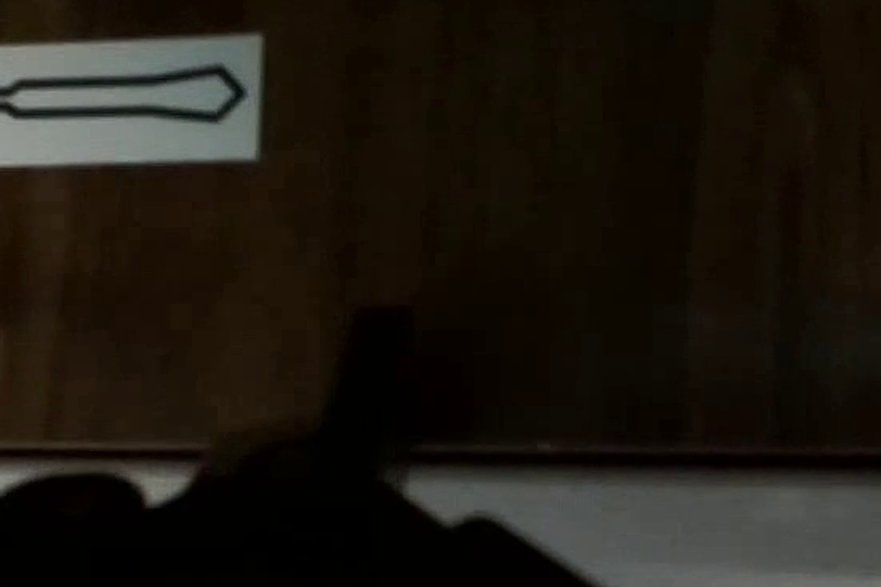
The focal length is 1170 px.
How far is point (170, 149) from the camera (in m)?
0.169
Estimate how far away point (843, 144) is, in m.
0.156
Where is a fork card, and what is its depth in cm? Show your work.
Position in the image: (147, 99)
Edge pixels: (28, 45), (32, 166)
Size in the image = √((32 - 28)² + (166 - 45)²) = 121 px
True size ≈ 1.8 cm
Depth = focal length × true size / size in the image = 1170 × 1.8 / 121 = 17.4 cm
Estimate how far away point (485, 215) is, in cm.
16.1
